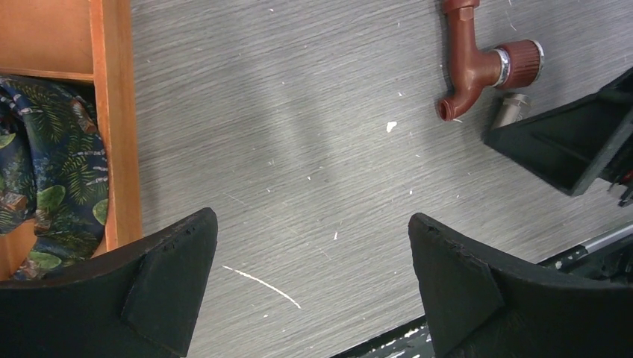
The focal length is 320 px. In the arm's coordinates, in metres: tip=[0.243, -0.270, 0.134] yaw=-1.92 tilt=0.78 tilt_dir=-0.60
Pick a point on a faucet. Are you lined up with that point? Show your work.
Faucet: pixel (478, 63)
Spot straight below the gripper: (278, 185)
Error right in the image ≈ 0.156 m
Error up in the image ≈ 0.100 m
Image right, in the arm's axes = (cos(yaw), sin(yaw)) = (cos(-1.92), sin(-1.92)) = (-0.342, -0.940)
Image up, in the arm's axes = (-sin(yaw), cos(yaw)) = (0.940, -0.342)
Move = error right · image right + error up · image up = 0.156 · (-0.342, -0.940) + 0.100 · (0.940, -0.342) = (0.041, -0.181) m
Target = tip + move = (0.243, -0.270) + (0.041, -0.181) = (0.284, -0.451) m
Distance to move = √(0.041² + (-0.181)²) = 0.186 m
Lined up (within 0.02 m)? 0.186 ≥ 0.02, so no
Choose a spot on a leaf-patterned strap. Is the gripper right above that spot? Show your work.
Leaf-patterned strap: pixel (52, 171)
Spot straight below the gripper: (278, 185)
Error right in the image ≈ -0.125 m
Error up in the image ≈ 0.021 m
Image right, in the arm's axes = (cos(yaw), sin(yaw)) = (cos(-1.92), sin(-1.92)) = (-0.342, -0.940)
Image up, in the arm's axes = (-sin(yaw), cos(yaw)) = (0.940, -0.342)
Move = error right · image right + error up · image up = -0.125 · (-0.342, -0.940) + 0.021 · (0.940, -0.342) = (0.062, 0.110) m
Target = tip + move = (0.243, -0.270) + (0.062, 0.110) = (0.305, -0.160) m
Distance to move = √(0.062² + 0.110²) = 0.126 m
Lined up (within 0.02 m)? 0.126 ≥ 0.02, so no
